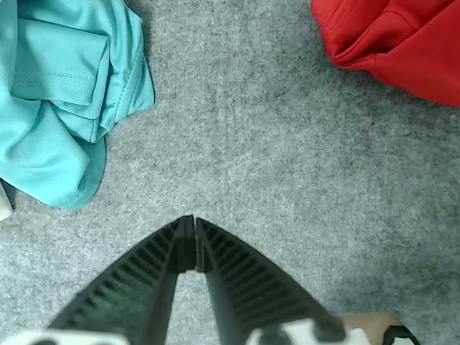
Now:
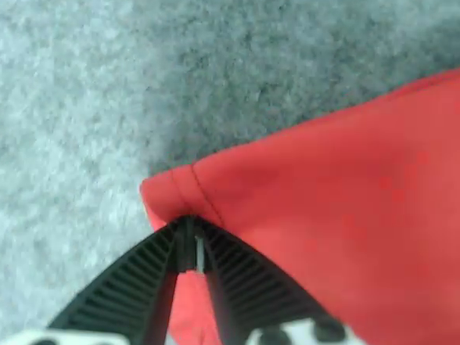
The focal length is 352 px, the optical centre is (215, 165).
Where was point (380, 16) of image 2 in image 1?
out of view
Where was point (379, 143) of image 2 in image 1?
out of view
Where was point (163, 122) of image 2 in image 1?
out of view
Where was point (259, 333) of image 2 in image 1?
on the gripper
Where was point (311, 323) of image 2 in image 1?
on the gripper
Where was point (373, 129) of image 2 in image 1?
out of view
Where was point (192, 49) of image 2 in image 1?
out of view
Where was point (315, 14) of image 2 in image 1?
out of view
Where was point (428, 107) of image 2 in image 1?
out of view
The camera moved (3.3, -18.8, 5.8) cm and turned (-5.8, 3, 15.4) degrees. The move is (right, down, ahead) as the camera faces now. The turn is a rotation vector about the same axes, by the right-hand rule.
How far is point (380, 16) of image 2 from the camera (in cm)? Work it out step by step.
In image 1: out of view, so can't triangulate
Depth by eye ≈ 12.0 cm
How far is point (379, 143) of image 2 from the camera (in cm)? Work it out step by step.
In image 1: out of view, so can't triangulate
Depth by eye ≈ 12.1 cm
